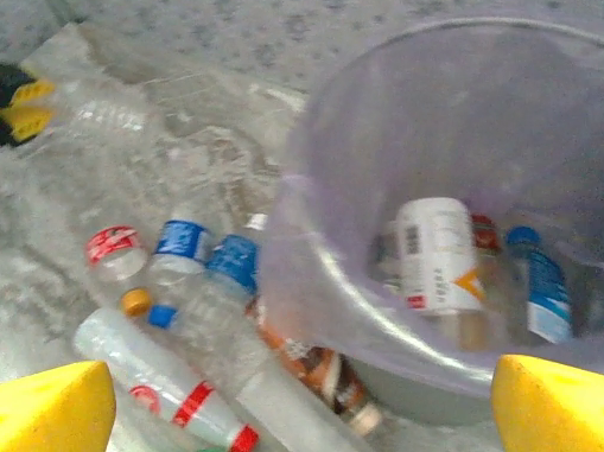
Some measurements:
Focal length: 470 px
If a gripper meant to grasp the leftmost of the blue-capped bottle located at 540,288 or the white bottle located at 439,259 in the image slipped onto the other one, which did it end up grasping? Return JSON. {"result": "the blue-capped bottle"}
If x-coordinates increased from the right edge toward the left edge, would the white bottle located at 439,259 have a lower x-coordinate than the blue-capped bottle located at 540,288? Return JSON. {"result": "no"}
